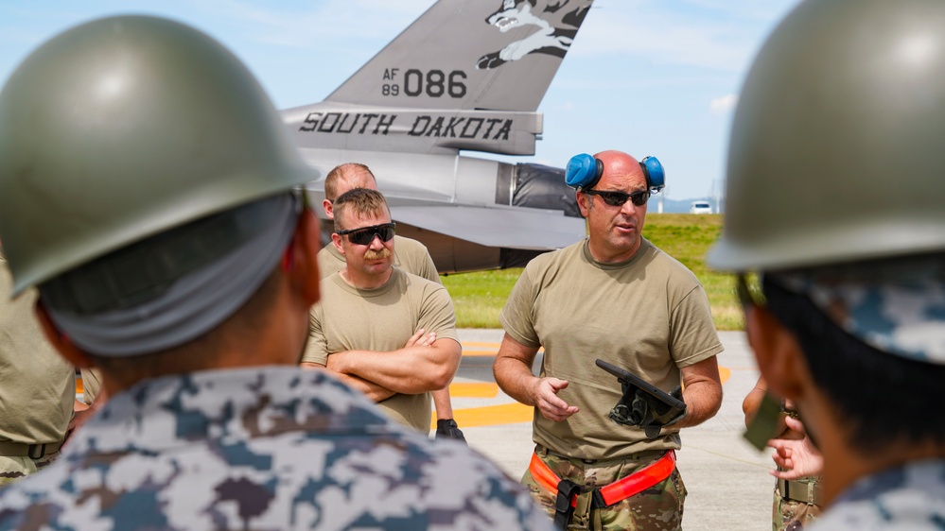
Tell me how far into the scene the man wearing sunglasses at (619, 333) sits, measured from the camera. 3.26 metres
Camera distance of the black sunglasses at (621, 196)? 3.36 metres
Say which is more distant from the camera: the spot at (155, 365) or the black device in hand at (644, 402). the black device in hand at (644, 402)
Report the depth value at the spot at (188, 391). 2.05 metres
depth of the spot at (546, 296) 3.36 metres
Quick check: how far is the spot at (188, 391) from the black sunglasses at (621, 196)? 1.55 metres
